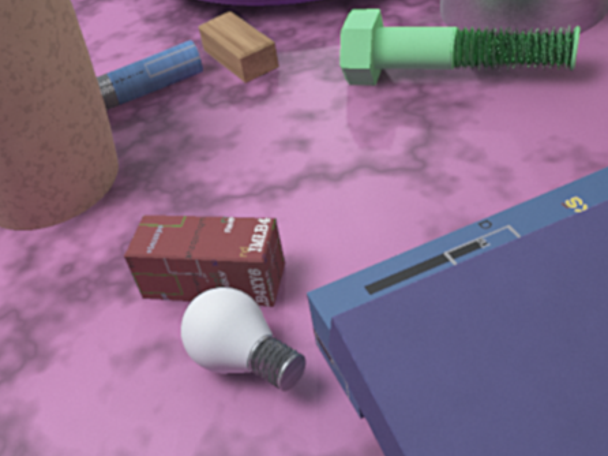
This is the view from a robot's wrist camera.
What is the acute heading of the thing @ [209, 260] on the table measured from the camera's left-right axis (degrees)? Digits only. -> 10
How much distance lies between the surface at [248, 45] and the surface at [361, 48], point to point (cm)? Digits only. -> 7
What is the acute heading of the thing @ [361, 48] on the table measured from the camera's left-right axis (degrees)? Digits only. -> 16
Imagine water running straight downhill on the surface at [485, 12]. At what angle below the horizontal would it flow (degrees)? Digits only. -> 90
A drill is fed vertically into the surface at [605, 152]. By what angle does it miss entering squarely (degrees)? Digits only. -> 0
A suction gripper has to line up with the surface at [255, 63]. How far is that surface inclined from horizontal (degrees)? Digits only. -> 90
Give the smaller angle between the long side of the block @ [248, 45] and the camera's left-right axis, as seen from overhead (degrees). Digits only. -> 57
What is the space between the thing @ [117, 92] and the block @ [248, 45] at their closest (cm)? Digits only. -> 1
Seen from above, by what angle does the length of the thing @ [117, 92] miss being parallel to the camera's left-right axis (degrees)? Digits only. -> 27
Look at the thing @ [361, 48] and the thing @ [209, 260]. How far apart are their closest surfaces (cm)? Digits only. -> 12
